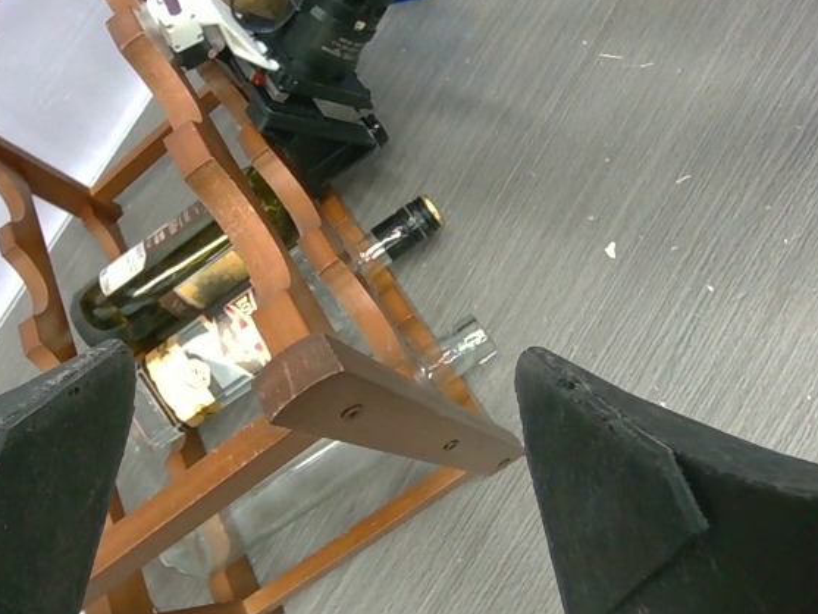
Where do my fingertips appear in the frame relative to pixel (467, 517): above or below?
Above
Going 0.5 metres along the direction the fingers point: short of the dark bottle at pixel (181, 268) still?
No
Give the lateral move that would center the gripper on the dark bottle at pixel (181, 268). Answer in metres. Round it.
0.11 metres to the left
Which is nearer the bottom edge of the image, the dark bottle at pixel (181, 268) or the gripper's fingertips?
The gripper's fingertips
